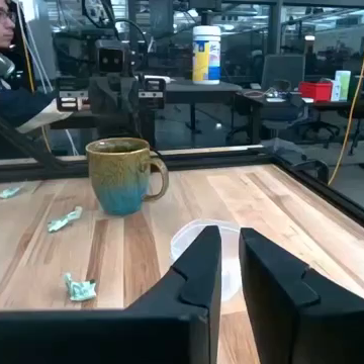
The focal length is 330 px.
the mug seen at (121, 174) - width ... 4.7 in
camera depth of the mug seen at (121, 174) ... 19.7 in
